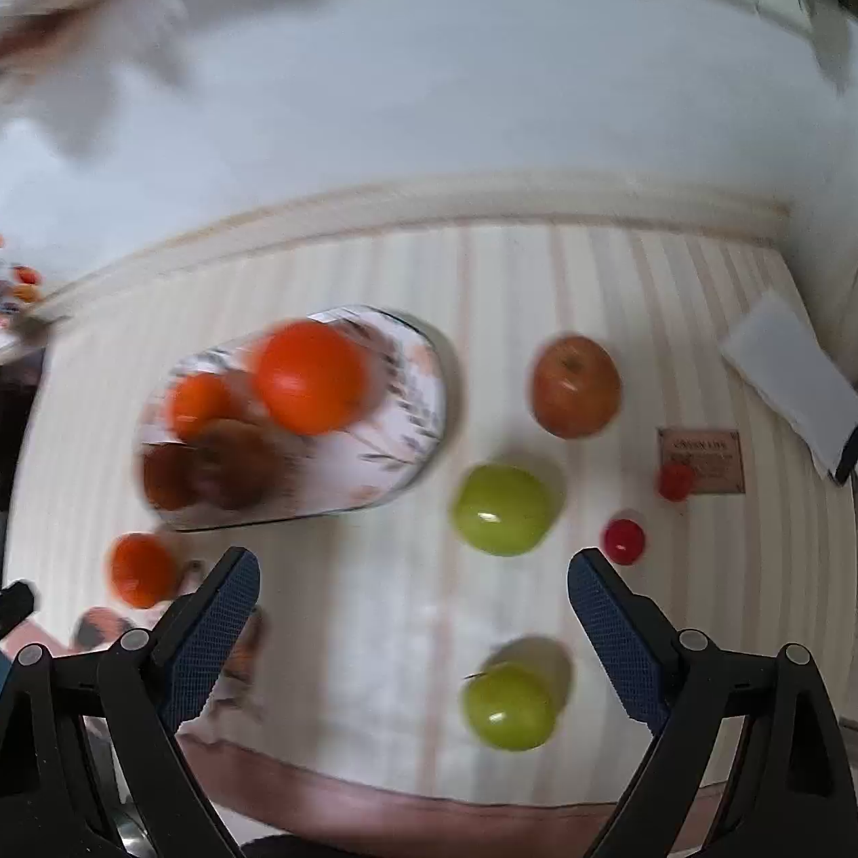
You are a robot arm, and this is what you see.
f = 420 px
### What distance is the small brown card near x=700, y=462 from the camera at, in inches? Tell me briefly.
It's 9.8 in away.

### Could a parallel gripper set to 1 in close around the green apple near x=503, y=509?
no

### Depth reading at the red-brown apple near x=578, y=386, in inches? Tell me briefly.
9.0 in or so.

